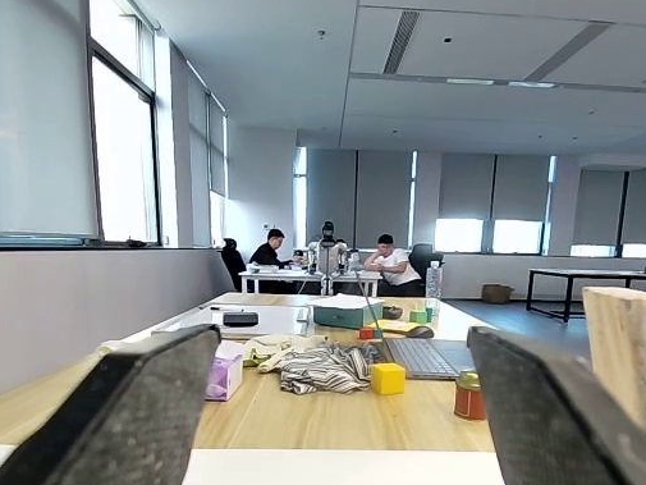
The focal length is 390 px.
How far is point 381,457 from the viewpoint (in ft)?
1.349

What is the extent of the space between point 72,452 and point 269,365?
704mm

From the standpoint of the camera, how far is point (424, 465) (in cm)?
39.9

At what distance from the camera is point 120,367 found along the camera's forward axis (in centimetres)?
6.2

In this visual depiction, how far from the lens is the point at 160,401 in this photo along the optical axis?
0.221 ft

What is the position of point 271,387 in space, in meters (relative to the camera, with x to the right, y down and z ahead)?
(-0.087, 0.246, 0.633)

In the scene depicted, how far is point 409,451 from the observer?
42.5 cm

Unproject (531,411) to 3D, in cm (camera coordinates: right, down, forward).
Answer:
(3.7, 3.0, 6.4)

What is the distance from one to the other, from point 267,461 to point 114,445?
404 millimetres

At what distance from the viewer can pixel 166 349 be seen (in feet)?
0.231

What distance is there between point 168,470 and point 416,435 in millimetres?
494

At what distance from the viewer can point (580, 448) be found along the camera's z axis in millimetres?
52

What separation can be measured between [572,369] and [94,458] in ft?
0.246

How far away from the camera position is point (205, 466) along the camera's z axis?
388 mm

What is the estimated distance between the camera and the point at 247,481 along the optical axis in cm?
36.5

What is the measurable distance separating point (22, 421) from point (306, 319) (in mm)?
731

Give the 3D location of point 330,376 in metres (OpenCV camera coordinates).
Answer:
(0.014, 0.236, 0.653)
